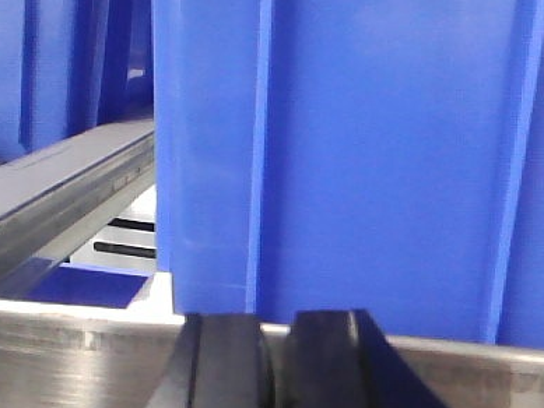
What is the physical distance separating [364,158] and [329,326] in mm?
103

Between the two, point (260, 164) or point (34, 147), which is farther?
point (34, 147)

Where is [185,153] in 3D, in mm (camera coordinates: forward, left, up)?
(213, 27, 16)

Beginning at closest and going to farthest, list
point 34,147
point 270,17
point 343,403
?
point 343,403 → point 270,17 → point 34,147

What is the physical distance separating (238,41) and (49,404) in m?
0.12

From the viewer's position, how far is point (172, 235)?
22.2 centimetres

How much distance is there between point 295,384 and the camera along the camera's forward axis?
9.3 cm

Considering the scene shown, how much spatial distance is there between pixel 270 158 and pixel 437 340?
0.236 feet

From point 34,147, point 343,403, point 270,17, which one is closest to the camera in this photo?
point 343,403

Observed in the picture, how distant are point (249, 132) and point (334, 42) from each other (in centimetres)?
3.7

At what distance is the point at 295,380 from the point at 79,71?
1.331 feet

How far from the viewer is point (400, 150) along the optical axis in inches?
7.89

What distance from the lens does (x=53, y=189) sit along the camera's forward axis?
1.159ft

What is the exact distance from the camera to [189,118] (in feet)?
0.69

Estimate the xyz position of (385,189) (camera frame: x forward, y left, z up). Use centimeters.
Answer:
(20.5, -3.3, 0.4)

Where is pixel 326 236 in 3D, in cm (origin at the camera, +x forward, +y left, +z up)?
(21.2, -1.7, -1.0)

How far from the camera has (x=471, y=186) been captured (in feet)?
0.66

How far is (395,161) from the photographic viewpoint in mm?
202

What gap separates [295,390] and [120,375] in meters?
0.12

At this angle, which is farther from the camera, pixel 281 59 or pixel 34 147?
pixel 34 147

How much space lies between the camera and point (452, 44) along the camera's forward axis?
0.617ft

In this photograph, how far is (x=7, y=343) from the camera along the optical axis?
0.657 ft

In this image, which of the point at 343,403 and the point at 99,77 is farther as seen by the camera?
the point at 99,77
